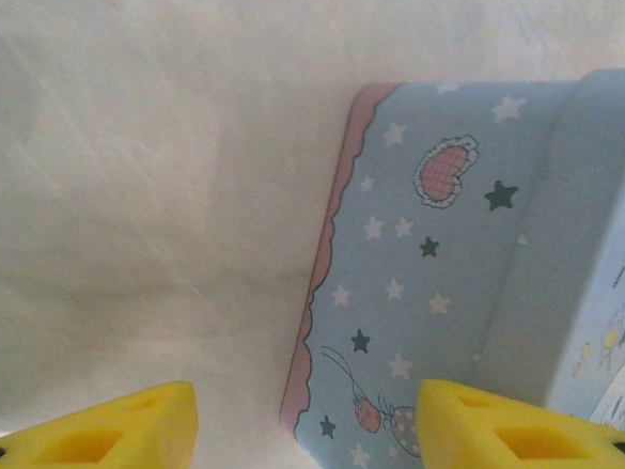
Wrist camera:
Operator: Estimate how far from the lens the tin box at pixel (417, 307) is. A rough figure will do. Reply in plain English.
Robot: It's 101 mm away.
Operator: Distance of the spot at (562, 404) from the lens? A rough figure will do. Reply in plain English.
Robot: Roughly 86 mm from the viewpoint.
Operator: Can you tell how far the spot at (515, 129) is from the camera? A rough figure will do. Reply in plain English.
Robot: It's about 87 mm away.
Operator: I'd like the distance from the camera to the spot at (319, 272). A rough figure will do. Reply in plain English.
Robot: About 130 mm from the camera.
Operator: Along the viewing direction, how far away is the spot at (133, 86)? A rough figure will do. Reply in plain English.
Robot: I'd estimate 87 mm.
Operator: Who's farther from the camera here, the spot at (489, 197) or the spot at (318, 311)? Reply in plain English.
Robot: The spot at (318, 311) sits farther back.
Operator: Would you say the spot at (394, 331) lies more than 50 mm from where the camera is? Yes or no?
Robot: Yes
